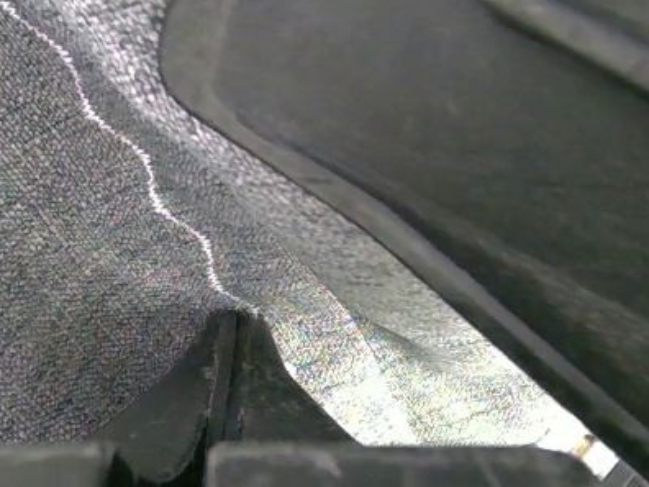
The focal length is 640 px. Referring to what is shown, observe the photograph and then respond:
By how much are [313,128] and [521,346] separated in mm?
28

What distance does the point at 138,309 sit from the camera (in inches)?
5.60

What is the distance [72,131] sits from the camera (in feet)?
0.421

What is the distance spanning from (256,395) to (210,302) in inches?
2.53

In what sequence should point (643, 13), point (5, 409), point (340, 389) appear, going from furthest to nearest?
1. point (340, 389)
2. point (5, 409)
3. point (643, 13)

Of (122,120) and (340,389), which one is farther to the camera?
(340,389)

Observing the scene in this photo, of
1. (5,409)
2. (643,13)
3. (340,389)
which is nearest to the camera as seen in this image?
(643,13)

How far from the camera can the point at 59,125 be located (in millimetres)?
126

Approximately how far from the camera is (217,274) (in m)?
0.154

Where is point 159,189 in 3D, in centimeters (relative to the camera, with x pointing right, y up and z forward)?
(-3.7, 1.2, 14.2)

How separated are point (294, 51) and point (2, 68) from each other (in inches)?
3.28

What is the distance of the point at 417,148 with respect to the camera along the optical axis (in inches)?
2.32

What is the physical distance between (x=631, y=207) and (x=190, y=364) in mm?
77

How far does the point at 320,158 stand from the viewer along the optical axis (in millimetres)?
65

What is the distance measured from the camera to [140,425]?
0.267 ft

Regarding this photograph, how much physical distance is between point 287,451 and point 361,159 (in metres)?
0.035

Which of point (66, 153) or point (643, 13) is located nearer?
point (643, 13)

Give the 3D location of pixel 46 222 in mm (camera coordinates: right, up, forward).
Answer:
(-57, 4, 127)

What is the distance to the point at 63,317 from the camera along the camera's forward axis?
0.430ft

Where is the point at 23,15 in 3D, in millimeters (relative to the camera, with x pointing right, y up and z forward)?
(-58, 44, 118)

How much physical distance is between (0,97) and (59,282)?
3.9 centimetres

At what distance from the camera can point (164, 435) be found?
78mm

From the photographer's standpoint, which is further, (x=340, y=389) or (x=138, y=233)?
(x=340, y=389)
